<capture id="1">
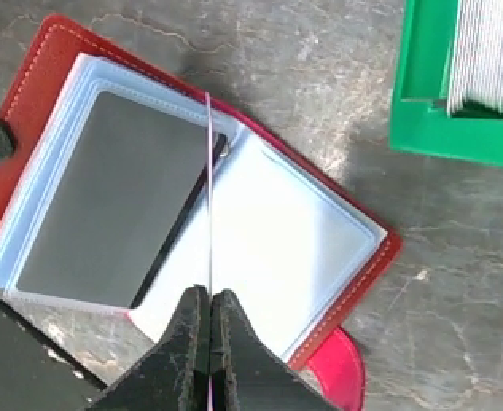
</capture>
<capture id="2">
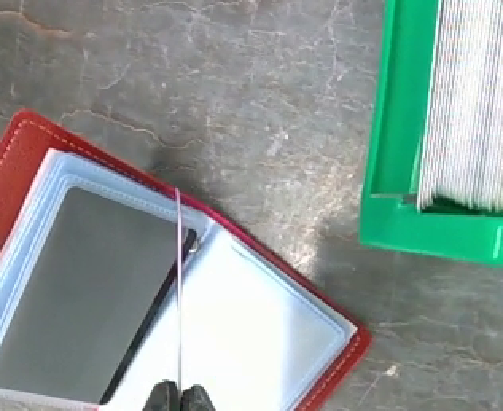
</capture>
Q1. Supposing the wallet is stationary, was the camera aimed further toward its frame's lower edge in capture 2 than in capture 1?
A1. no

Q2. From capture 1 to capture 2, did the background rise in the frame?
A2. no

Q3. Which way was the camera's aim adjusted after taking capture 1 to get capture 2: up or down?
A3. up

